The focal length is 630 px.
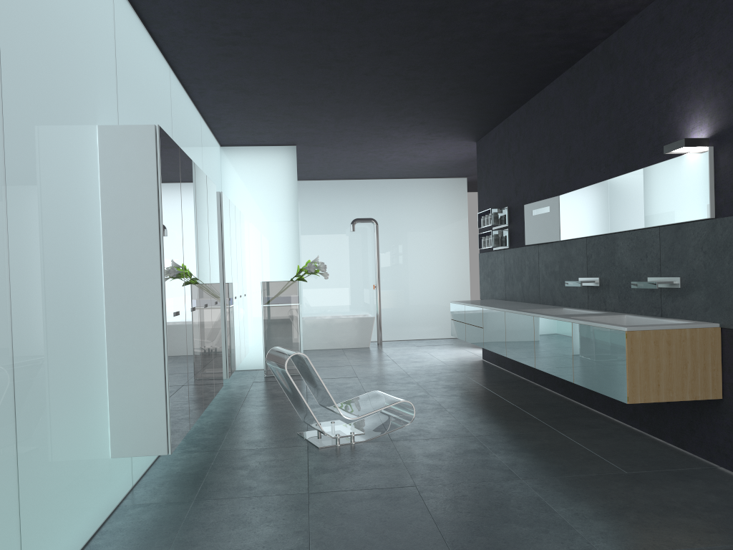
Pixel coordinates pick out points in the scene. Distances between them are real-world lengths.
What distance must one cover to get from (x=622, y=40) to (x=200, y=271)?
14.7 feet

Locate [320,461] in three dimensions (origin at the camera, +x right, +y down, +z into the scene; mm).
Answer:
(-381, 1426, 5241)

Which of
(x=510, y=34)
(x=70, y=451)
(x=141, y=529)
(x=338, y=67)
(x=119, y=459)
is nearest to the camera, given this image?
(x=70, y=451)

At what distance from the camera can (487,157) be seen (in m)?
10.4

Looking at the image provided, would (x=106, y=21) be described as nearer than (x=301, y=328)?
Yes

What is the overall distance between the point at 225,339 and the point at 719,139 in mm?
5423

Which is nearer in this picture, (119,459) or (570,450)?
(119,459)

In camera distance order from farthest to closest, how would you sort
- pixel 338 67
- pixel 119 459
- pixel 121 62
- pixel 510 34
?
pixel 338 67 > pixel 510 34 > pixel 121 62 > pixel 119 459

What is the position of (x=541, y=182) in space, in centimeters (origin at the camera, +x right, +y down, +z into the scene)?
(223, -136, 810)

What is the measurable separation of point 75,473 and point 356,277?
11.3 metres

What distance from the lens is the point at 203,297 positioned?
19.2 ft

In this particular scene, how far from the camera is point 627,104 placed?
19.4ft

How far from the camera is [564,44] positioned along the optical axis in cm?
640

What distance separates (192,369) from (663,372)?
3.62 metres

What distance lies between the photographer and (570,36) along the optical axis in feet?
20.3

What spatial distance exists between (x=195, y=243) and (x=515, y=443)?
3.30m

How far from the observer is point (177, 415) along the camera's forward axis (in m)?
4.50

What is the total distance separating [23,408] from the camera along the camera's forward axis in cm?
297

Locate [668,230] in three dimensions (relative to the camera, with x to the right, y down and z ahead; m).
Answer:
(2.52, -0.48, 5.30)

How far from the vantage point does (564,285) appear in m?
7.45

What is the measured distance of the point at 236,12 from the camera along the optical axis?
538cm

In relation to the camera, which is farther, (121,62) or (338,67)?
(338,67)

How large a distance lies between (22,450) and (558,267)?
6.15 meters
